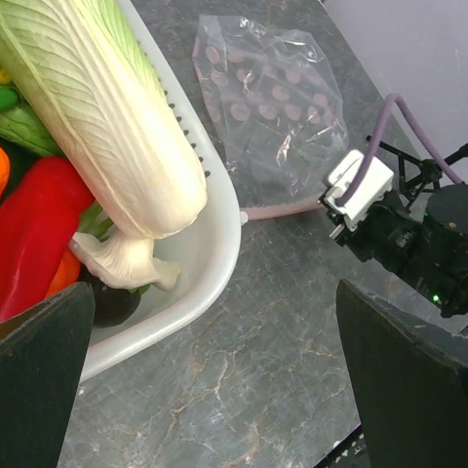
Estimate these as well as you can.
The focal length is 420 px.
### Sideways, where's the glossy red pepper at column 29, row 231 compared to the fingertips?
0.107 m to the left

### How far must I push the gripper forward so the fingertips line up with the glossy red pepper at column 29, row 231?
around 0.077 m

